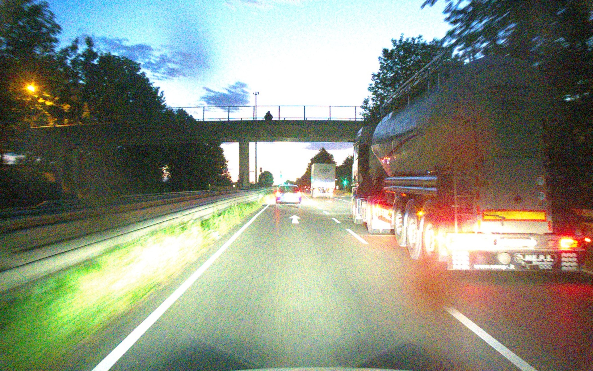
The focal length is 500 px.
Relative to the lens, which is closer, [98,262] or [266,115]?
[98,262]

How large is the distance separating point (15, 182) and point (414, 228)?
3484 centimetres

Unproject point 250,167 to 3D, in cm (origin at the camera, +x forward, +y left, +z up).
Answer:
(4019, 411, 119)

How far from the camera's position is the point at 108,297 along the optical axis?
17.6 feet

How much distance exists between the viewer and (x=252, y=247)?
1153 centimetres

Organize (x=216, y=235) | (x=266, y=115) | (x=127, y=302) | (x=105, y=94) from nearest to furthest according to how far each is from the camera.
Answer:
1. (x=127, y=302)
2. (x=216, y=235)
3. (x=266, y=115)
4. (x=105, y=94)

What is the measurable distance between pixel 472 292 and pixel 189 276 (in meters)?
4.34

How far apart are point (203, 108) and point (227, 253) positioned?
26.6 meters

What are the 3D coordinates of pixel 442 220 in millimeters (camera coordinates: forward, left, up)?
(7964, -2251, -574)

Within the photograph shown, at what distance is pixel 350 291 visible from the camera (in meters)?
6.98

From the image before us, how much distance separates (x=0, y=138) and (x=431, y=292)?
99.4 feet

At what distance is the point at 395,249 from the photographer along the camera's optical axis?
458 inches

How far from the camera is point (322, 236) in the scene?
14256 millimetres

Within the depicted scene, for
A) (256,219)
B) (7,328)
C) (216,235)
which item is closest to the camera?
(7,328)

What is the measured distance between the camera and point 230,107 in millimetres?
35730

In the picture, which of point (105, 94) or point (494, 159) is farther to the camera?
point (105, 94)

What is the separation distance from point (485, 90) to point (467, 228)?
84.6 inches

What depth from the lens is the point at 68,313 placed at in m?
4.35

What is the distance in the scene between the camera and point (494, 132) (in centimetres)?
797

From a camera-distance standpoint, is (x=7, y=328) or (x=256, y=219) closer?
(x=7, y=328)

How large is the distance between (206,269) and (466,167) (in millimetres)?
4967

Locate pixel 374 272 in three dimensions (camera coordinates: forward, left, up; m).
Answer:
(8.60, -1.26, -1.48)

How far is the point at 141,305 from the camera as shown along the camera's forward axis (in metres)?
6.05
